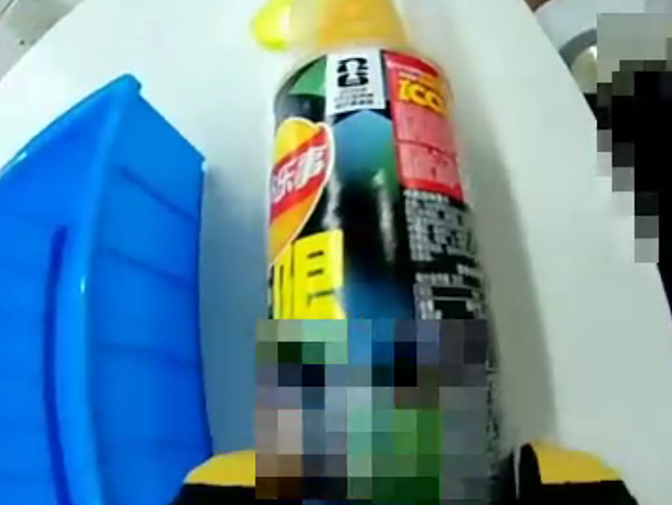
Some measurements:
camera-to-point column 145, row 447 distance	119 millimeters.
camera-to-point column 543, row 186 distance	145 millimeters.
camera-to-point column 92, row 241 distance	118 millimeters.
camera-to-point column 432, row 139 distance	102 millimeters.
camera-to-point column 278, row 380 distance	85 millimeters.
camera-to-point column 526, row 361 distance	128 millimeters.
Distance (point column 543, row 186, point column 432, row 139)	73 millimeters.
